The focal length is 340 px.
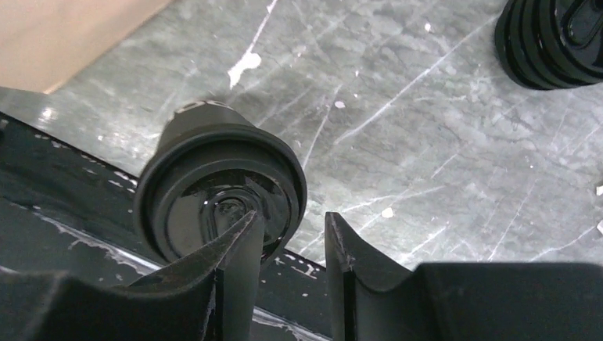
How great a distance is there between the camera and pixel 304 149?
28.9cm

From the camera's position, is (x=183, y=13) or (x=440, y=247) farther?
(x=440, y=247)

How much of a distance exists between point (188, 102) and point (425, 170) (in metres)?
0.211

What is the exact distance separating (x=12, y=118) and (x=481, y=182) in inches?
15.61

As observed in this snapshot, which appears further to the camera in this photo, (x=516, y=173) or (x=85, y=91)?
(x=516, y=173)

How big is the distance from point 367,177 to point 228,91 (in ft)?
0.452

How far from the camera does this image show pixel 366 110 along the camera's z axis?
0.938ft

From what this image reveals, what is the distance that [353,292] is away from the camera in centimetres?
6.4

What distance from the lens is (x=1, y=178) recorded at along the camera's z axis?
0.896 feet

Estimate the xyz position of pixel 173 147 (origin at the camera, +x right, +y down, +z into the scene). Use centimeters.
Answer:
(-6.3, -1.1, 16.7)

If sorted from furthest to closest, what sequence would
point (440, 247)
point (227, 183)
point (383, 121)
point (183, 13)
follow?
point (440, 247)
point (383, 121)
point (183, 13)
point (227, 183)

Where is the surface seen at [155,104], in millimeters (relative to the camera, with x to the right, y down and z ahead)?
(-116, -53, 272)

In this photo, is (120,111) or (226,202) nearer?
(226,202)

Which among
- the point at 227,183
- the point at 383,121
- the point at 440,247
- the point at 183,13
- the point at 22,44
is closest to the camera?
the point at 227,183

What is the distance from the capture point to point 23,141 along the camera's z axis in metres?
0.270

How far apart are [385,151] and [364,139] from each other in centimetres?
2.2

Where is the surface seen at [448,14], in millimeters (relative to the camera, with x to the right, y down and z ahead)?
(120, -127, 275)

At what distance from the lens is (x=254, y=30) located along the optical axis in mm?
266

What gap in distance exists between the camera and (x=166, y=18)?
0.852 feet

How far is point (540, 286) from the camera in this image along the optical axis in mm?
32

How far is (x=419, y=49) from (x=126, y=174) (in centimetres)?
26.3

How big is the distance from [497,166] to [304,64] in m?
0.197

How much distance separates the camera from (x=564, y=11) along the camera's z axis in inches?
9.46
